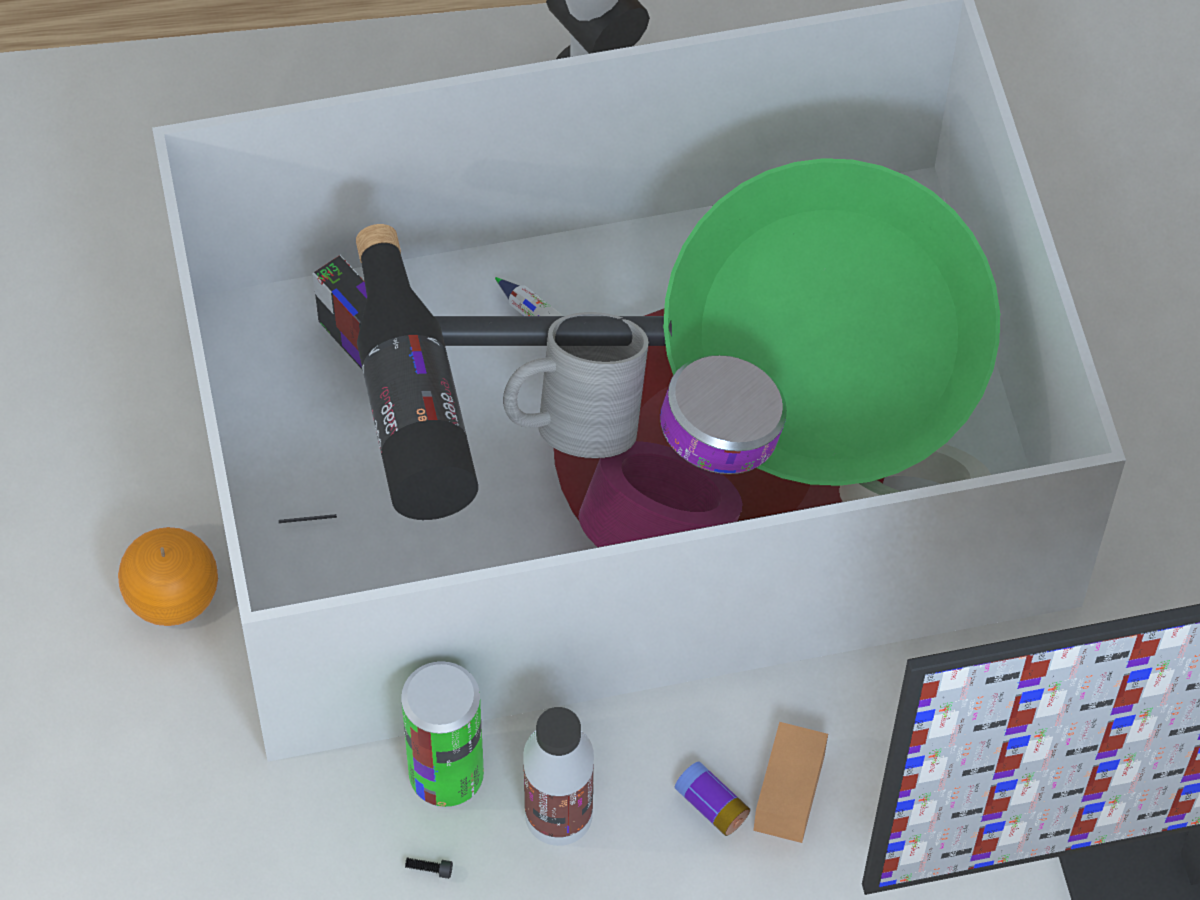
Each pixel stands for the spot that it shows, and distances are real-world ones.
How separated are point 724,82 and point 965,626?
0.435 meters

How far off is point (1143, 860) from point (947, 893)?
0.139m

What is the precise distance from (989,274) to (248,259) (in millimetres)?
561

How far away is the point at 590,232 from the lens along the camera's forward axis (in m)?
2.617

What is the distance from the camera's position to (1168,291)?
2599 mm

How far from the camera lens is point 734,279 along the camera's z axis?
8.088 ft

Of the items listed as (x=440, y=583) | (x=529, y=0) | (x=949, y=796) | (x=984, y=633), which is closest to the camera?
(x=949, y=796)

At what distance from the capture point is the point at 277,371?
255.4 cm

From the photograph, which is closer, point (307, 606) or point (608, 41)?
point (307, 606)

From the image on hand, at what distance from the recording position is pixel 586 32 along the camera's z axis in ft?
8.388

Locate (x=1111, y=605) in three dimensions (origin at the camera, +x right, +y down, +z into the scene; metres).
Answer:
(0.373, 0.113, 2.467)

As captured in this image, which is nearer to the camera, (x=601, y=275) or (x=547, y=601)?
(x=547, y=601)

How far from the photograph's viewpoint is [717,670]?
2428 millimetres

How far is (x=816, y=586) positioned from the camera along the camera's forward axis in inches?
92.23

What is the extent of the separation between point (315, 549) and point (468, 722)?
262 millimetres

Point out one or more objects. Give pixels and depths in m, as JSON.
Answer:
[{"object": "can", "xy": [443, 733], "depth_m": 2.272}, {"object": "battery", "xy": [712, 798], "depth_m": 2.363}]

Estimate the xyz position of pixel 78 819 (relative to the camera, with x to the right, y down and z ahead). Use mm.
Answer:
(-366, 259, 2378)

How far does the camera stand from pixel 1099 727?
80.29 inches
